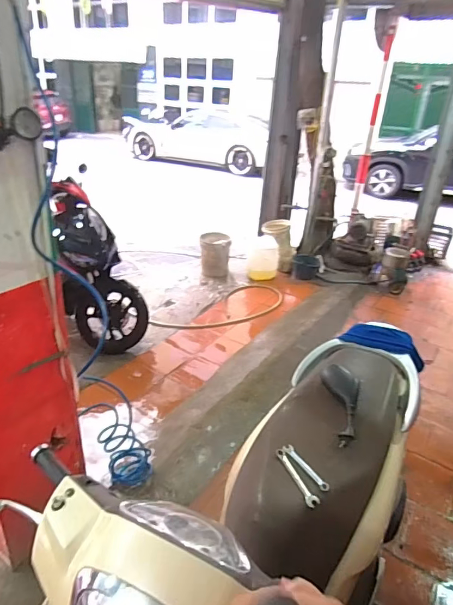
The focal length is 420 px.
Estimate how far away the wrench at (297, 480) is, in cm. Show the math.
Edges: (277, 451), (316, 506)
Actual size across the view: about 16.9 cm
Size in the image = sqrt((316 - 277)^2 + (506 - 451)^2) = 67 px
Distance from the camera = focal length * actual size / size in the image = 420 * 16.9 / 67 = 105.9 cm
